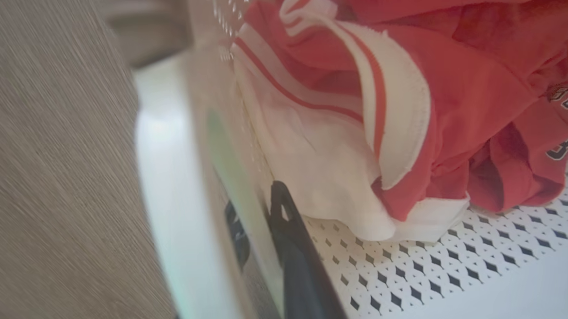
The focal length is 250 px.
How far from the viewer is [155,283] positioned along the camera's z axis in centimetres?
29.8

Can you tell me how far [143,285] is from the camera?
296 millimetres

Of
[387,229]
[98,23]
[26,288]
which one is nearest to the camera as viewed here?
[387,229]

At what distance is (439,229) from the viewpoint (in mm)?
180

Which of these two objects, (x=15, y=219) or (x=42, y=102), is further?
(x=15, y=219)

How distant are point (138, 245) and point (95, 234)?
0.04 meters

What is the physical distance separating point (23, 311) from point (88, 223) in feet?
0.62

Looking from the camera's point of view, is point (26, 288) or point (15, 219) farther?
point (26, 288)

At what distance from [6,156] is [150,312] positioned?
245mm

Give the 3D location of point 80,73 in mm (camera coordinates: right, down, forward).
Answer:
(-164, -70, 189)

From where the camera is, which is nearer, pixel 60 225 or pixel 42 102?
pixel 42 102

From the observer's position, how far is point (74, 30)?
6.93 inches

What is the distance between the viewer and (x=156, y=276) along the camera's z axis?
29.3 centimetres

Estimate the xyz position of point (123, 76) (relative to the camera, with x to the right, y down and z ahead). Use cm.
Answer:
(-13.2, -6.8, 19.6)

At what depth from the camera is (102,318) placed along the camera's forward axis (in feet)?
1.01

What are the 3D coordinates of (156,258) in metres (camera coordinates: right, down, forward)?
(-0.147, 0.115, 0.281)

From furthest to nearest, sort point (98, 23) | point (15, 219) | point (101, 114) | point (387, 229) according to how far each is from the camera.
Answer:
point (15, 219) → point (101, 114) → point (98, 23) → point (387, 229)

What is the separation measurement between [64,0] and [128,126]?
0.335 ft

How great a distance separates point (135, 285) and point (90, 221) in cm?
10.3

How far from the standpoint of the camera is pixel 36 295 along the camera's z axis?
0.28 m

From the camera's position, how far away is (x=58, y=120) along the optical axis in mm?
200

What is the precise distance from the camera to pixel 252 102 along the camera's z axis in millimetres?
153

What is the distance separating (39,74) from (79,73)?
32 millimetres
